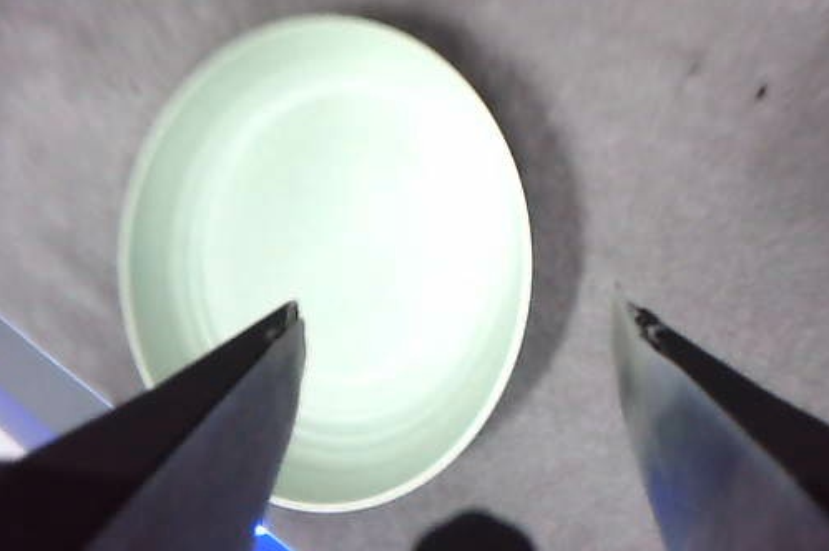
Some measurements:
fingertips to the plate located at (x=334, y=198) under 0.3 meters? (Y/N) Y
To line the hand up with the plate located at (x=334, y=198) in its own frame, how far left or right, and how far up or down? left: 0.056 meters; down: 0.056 meters
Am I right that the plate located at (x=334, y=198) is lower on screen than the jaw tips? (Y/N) N
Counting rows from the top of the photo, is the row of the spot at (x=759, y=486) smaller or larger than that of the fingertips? larger
